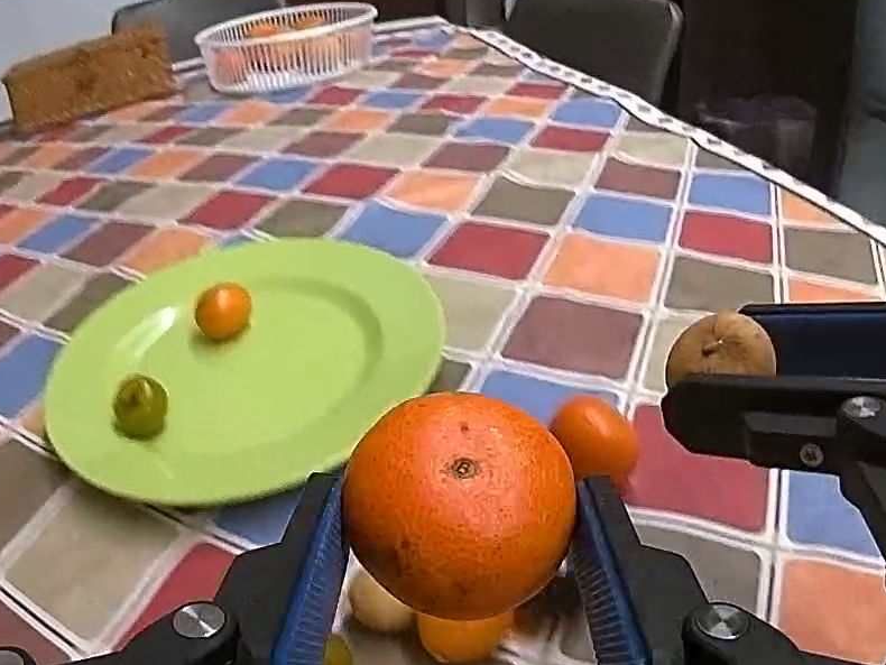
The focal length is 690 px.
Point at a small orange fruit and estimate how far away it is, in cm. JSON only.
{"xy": [457, 488], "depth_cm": 10.7}
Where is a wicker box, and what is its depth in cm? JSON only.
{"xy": [71, 83], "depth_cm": 83.3}
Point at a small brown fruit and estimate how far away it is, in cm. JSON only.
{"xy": [725, 341], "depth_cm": 15.1}
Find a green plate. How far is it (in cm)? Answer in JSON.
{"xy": [339, 341], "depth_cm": 37.2}
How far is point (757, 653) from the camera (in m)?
0.07
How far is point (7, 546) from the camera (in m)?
0.26
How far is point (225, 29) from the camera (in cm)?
93.9
